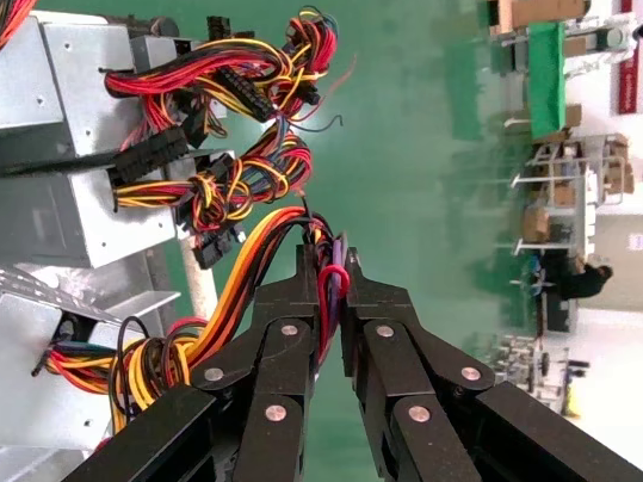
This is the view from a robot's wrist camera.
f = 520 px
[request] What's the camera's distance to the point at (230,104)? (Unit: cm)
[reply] 38.6 cm.
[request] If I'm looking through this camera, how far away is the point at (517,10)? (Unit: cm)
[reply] 462.9 cm.
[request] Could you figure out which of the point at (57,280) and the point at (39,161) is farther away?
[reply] The point at (57,280).
